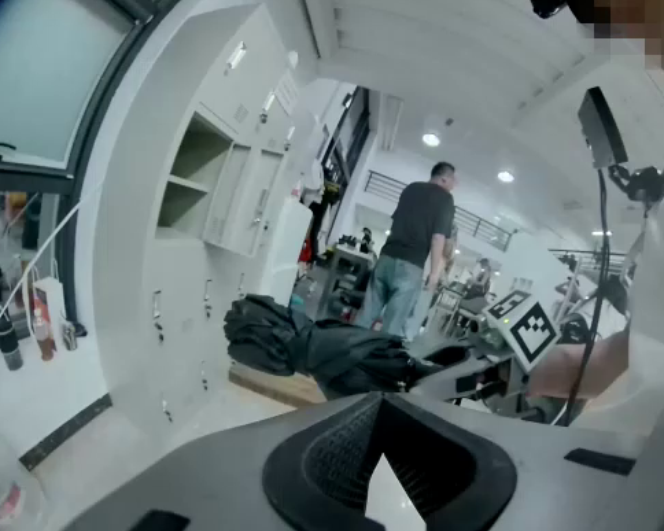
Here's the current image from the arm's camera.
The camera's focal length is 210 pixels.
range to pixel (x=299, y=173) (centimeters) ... 149.0
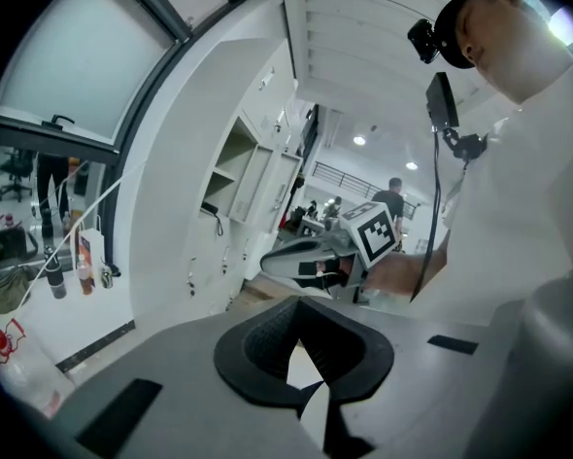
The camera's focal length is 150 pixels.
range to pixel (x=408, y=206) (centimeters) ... 462.6
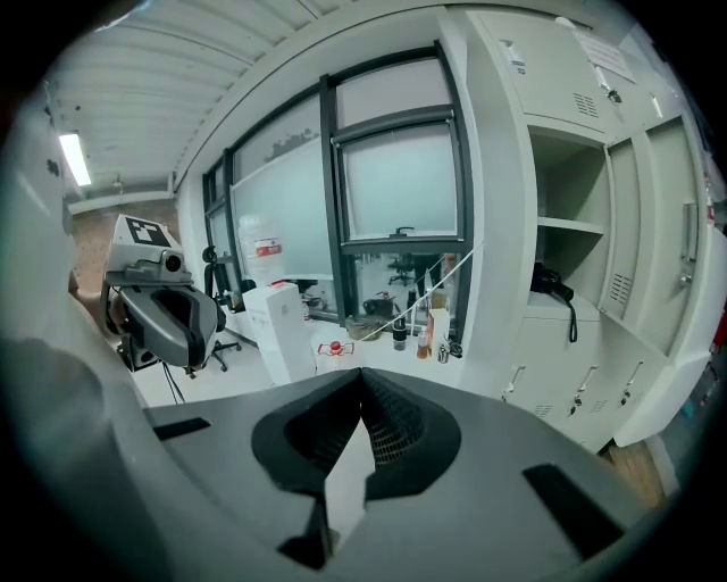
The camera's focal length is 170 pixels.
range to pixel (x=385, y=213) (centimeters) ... 115.5
